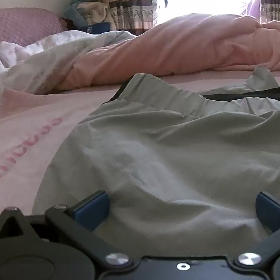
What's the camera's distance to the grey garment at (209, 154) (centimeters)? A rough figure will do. approx. 19 cm
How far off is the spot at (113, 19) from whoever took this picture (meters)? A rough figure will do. approx. 1.94 m
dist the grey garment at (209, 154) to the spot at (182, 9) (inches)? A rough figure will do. approx. 109 in
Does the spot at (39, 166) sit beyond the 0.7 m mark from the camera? nope
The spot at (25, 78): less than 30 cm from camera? nope
